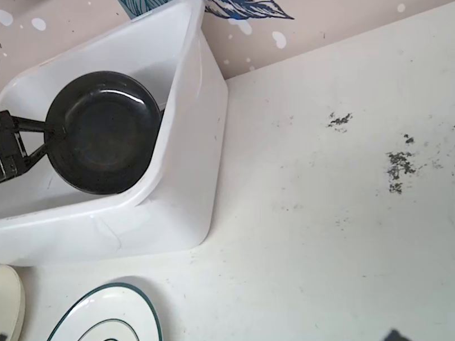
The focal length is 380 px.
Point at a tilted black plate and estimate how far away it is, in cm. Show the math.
Position in the image: (104, 131)
Opposite edges: (83, 191), (116, 72)
Apparent size = √((116 - 83)² + (191 - 72)²) = 123 px
Real size ≈ 15.1 cm
Depth = focal length × real size / apparent size = 380 × 15.1 / 123 = 46.7 cm
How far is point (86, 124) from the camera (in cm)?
50.3
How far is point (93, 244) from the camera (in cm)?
45.1
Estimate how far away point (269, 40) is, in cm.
57.5
